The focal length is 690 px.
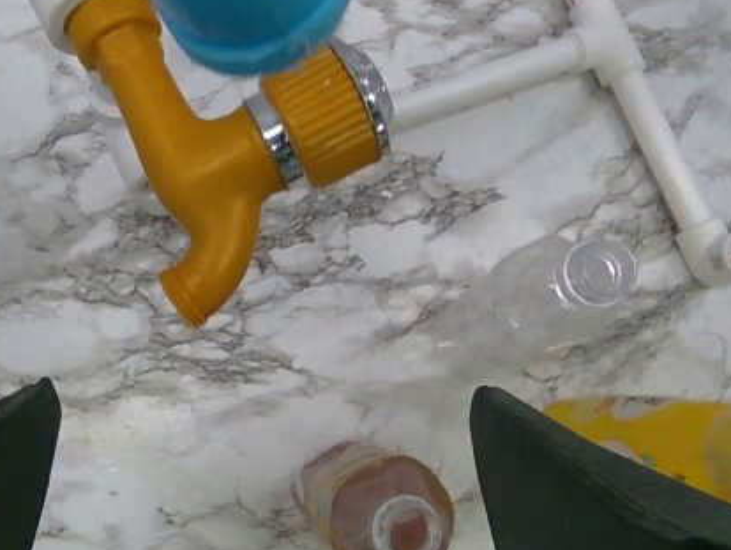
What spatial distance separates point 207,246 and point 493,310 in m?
0.21

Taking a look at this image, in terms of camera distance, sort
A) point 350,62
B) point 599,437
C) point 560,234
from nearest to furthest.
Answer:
1. point 350,62
2. point 599,437
3. point 560,234

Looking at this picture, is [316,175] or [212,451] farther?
[212,451]

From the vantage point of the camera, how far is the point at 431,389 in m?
0.50

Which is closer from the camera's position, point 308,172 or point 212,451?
point 308,172

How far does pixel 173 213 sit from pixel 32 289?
1.047 ft

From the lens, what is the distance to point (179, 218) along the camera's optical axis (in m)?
0.20

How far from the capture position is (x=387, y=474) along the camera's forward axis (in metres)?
0.33

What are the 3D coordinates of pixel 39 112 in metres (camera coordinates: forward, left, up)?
(0.491, 0.238, 0.119)

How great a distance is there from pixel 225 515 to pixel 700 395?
1.189 feet

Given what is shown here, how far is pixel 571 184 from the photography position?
55.8 centimetres

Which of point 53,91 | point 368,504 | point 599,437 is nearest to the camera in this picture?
point 368,504

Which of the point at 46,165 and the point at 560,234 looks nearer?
the point at 46,165

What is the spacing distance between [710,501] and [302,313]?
417mm

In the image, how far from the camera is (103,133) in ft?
1.63

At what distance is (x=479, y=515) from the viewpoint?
1.602 feet

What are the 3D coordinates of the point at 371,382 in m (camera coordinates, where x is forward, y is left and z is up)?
(0.494, -0.004, -0.077)

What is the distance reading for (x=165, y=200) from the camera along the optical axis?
0.20m

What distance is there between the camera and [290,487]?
46.7 cm

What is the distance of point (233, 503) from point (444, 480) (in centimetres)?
14.8

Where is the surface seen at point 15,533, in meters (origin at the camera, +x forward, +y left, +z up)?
(0.118, 0.064, -0.047)

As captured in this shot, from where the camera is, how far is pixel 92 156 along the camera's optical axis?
491mm

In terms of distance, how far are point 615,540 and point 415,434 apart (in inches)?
16.30
